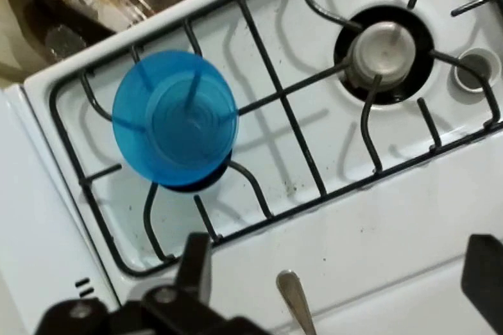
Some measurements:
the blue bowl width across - 12.1 centimeters
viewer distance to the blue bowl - 46.6 centimeters
